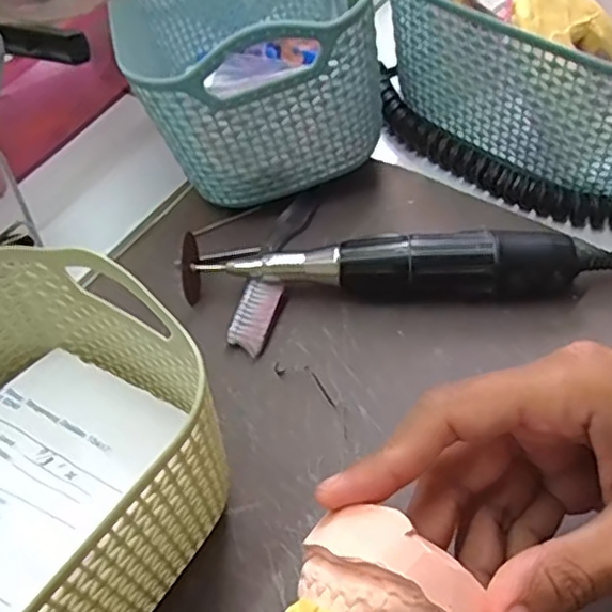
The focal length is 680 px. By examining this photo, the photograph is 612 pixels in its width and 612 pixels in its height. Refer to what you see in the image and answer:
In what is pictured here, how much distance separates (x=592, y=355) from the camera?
0.611 ft

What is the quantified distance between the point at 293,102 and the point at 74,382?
153mm

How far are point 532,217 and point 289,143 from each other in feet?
0.422

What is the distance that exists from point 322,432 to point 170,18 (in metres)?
0.282

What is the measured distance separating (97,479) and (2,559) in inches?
1.54

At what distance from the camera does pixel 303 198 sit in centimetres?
35.7

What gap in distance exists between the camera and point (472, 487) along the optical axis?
0.199 meters

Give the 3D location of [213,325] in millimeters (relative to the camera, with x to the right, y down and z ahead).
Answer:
(-43, 10, 322)

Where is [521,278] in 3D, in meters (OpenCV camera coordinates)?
(0.096, -0.012, 0.297)

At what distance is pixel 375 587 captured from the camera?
17.0cm

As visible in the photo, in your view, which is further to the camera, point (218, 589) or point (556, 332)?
point (556, 332)

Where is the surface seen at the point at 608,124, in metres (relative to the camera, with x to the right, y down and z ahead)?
(0.136, -0.081, 0.304)

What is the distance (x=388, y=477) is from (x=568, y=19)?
266mm

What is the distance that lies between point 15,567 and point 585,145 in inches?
11.53

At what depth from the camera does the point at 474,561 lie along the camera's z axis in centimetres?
20.1

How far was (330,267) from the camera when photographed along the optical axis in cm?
31.1

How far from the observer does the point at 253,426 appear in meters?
0.289

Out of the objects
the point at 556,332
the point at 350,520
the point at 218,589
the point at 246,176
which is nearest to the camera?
the point at 350,520

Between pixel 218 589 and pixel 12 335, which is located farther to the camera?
pixel 12 335

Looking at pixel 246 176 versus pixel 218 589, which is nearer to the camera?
pixel 218 589

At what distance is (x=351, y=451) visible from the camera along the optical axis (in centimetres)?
27.6

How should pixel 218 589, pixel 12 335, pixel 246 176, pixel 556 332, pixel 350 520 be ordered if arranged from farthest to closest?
pixel 246 176 → pixel 556 332 → pixel 12 335 → pixel 218 589 → pixel 350 520

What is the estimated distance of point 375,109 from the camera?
0.338 meters
